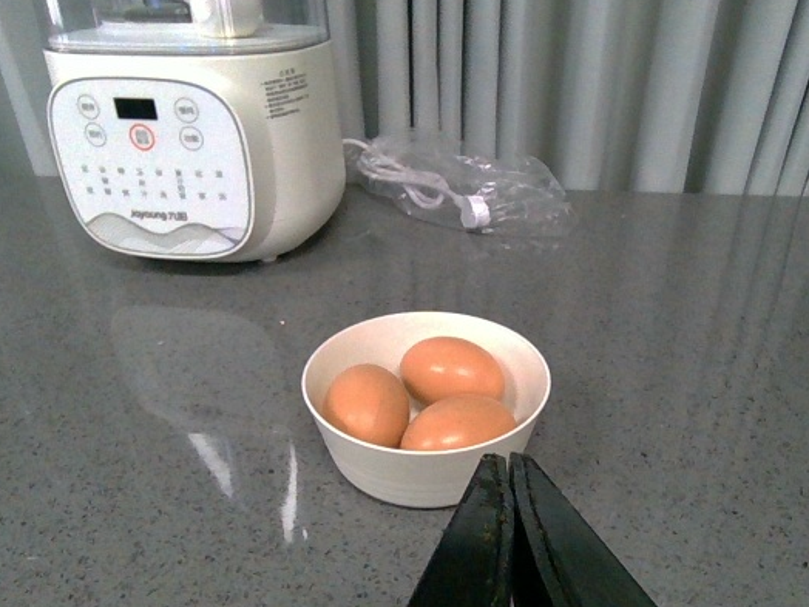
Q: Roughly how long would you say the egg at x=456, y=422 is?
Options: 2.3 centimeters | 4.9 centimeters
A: 4.9 centimeters
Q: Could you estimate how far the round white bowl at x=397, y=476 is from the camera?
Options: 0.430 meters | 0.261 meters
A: 0.261 meters
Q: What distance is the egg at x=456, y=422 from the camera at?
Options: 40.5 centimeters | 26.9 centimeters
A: 26.9 centimeters
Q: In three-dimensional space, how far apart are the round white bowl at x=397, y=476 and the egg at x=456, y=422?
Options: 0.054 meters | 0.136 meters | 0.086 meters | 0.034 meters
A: 0.034 meters
